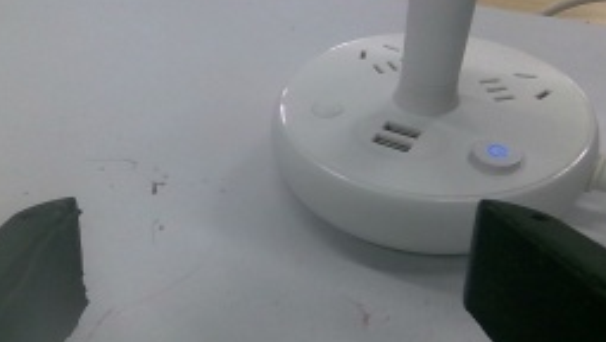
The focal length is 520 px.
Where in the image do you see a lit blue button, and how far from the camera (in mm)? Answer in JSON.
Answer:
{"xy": [495, 153], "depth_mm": 178}

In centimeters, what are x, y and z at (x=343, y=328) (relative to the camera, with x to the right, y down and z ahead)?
(1.2, 5.0, 16.4)

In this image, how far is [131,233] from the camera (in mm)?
195

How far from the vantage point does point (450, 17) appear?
17.7 cm

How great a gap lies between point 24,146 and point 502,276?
0.228 metres

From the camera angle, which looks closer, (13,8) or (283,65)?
(283,65)

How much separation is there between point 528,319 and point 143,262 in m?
0.136

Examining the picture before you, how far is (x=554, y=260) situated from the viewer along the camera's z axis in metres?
0.081

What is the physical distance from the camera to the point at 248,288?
6.88 inches

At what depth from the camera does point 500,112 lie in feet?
0.655

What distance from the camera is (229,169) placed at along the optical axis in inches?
8.78

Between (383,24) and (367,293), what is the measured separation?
19.6cm

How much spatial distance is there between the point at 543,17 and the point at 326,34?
0.123m

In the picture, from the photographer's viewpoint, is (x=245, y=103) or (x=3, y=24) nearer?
(x=245, y=103)

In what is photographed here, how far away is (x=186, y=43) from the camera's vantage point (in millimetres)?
312

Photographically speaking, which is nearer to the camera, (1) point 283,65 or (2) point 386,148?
(2) point 386,148

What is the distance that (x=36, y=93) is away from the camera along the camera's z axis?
275mm

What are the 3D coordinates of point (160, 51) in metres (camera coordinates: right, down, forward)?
(-0.087, -0.073, 0.308)
